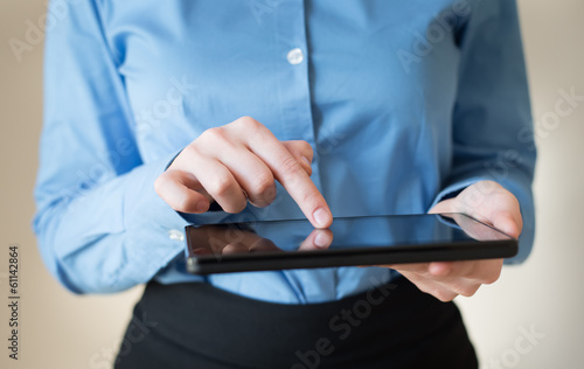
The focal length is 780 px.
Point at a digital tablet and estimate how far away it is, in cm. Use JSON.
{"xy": [342, 242], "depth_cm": 56.0}
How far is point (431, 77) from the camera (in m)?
0.780
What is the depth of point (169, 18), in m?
0.751
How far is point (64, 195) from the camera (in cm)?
83.8
